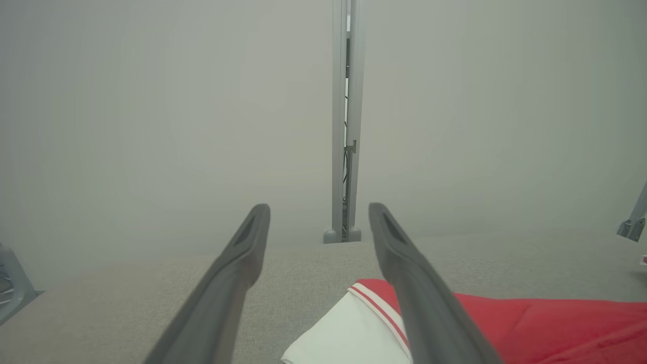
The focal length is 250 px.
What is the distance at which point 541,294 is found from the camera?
1.002 ft

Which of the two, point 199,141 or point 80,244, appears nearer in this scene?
point 199,141

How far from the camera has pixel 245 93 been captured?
22.81 inches

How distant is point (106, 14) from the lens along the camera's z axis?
49.4cm

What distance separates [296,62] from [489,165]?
23.52 inches

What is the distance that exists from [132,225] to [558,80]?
1.218 metres

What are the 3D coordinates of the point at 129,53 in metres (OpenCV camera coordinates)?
(-0.428, -0.311, 0.525)

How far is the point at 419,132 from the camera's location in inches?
25.88

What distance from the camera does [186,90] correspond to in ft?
1.855

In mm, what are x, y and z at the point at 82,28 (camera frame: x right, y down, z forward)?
(-520, -358, 497)

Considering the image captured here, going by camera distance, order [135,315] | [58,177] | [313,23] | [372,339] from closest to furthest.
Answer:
[372,339] < [135,315] < [313,23] < [58,177]

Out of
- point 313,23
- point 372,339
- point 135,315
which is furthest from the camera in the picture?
point 313,23

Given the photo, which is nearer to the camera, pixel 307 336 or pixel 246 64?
pixel 307 336

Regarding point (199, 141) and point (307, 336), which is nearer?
point (307, 336)

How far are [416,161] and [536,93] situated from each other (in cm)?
36.2

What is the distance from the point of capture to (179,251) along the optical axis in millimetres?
711

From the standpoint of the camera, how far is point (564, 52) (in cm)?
60.3

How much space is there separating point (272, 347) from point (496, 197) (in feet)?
2.545

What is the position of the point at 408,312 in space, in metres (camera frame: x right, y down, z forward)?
(0.023, 0.033, 0.068)

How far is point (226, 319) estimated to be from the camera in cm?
6.3

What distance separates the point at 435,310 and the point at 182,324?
61 mm

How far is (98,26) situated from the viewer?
0.500 m

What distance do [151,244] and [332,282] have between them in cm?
62.0
